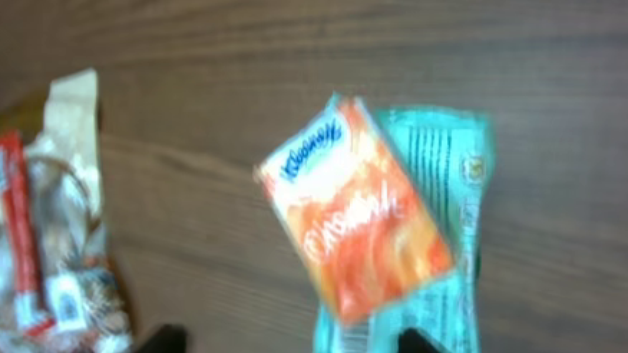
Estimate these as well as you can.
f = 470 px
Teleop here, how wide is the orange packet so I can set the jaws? About 50 millimeters
